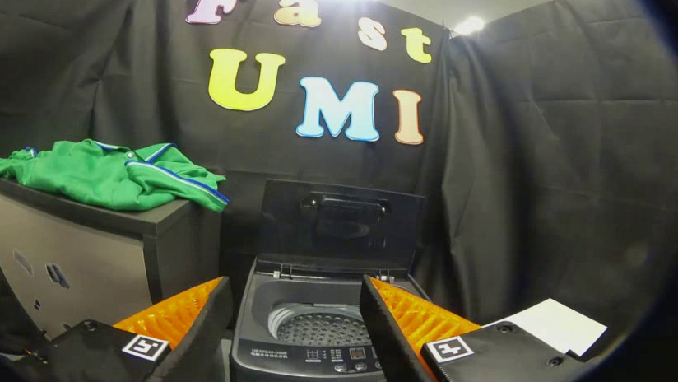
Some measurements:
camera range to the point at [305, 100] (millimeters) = 1069
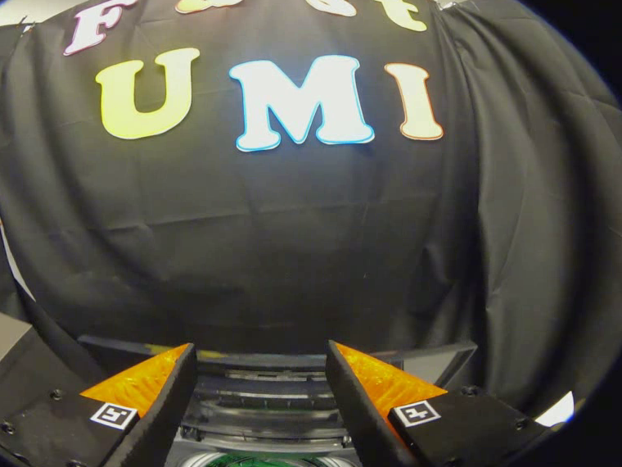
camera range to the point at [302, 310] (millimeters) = 790
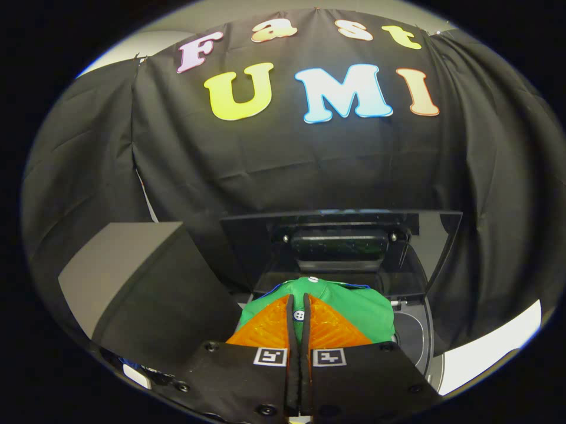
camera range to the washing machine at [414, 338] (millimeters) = 212
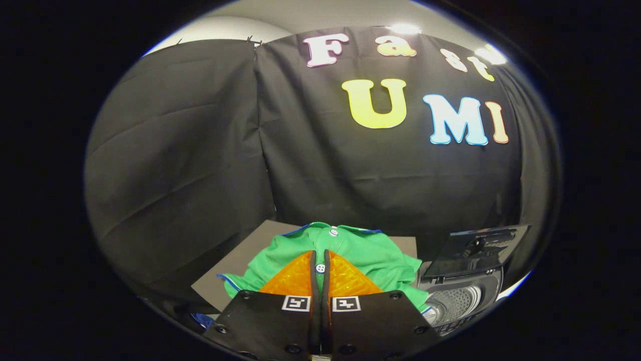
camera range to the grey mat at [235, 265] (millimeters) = 277
